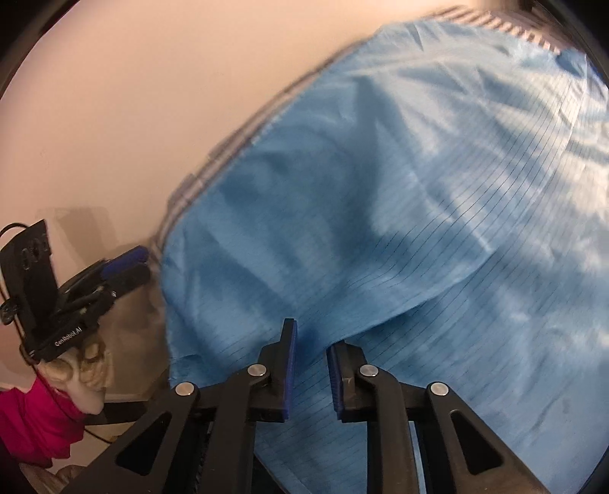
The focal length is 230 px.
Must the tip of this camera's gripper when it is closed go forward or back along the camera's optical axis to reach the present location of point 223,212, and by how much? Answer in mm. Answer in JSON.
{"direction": "forward", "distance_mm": 47}

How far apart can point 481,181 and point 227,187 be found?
19.3 centimetres

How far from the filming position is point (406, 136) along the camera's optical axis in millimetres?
133

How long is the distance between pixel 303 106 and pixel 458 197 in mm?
149

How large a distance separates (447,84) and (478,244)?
156 mm

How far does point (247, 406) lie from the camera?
0.206 ft

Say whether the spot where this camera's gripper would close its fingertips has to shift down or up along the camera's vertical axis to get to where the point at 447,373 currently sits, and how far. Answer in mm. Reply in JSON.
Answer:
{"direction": "down", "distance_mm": 25}

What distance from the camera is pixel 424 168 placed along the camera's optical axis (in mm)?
127

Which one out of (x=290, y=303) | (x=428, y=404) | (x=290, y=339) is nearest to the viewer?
(x=428, y=404)

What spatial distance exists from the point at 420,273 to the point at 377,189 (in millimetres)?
56

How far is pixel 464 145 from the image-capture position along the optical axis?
0.418 ft

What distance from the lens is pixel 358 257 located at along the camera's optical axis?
0.130m

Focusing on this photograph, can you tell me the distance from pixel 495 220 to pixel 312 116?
16.2 cm

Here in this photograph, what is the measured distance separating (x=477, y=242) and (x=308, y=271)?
10.4cm

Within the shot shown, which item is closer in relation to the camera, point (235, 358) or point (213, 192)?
point (235, 358)

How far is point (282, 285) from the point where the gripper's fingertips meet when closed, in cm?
2.9

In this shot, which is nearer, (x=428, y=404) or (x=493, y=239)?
(x=428, y=404)

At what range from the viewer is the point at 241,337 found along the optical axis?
0.439ft

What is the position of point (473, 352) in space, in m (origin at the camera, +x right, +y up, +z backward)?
(0.097, -0.052, -0.101)

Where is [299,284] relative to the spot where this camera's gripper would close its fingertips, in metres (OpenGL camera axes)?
(-0.004, 0.023, -0.011)

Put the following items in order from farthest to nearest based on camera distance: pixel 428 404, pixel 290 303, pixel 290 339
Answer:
1. pixel 290 303
2. pixel 290 339
3. pixel 428 404

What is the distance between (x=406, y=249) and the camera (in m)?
0.118

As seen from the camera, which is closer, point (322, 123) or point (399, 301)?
point (399, 301)

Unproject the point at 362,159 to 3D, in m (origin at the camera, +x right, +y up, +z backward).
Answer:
(0.039, 0.069, -0.143)

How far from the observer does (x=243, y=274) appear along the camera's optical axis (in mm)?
151

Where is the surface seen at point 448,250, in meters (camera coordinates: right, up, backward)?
(0.079, 0.006, -0.112)

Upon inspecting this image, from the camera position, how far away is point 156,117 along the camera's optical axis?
15.2 cm
